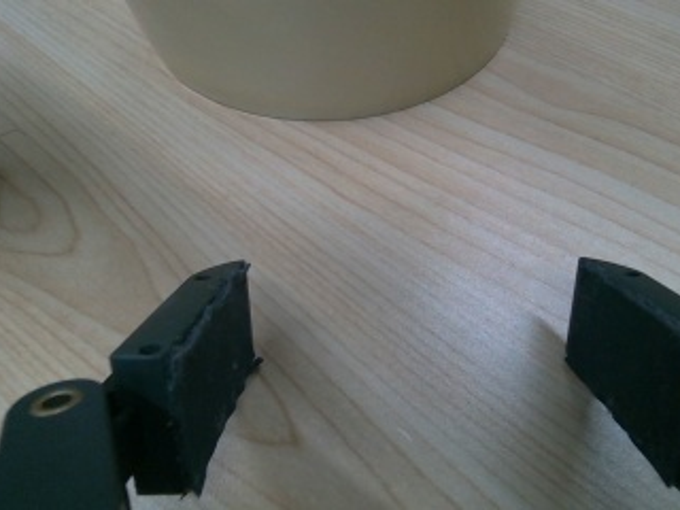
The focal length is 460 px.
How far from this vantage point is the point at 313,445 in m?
0.10

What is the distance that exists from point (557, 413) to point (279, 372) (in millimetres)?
60

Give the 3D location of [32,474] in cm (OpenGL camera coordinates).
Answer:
(-3.0, -2.2, -4.8)

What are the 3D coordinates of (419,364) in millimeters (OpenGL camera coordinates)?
(18, -24, -102)

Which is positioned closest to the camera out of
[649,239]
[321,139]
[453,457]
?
[453,457]

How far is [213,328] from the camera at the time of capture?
0.07m

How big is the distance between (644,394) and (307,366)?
6.5cm

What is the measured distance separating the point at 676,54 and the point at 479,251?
108mm

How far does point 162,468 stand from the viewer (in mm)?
63

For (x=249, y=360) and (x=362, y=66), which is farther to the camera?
(x=362, y=66)

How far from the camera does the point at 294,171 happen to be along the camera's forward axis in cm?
13.1

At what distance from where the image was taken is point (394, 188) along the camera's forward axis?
0.13m

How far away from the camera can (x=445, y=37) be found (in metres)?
0.13

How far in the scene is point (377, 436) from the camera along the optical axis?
0.10m

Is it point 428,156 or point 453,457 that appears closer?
point 453,457

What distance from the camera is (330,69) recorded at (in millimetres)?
125

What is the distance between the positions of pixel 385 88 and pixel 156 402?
105 millimetres
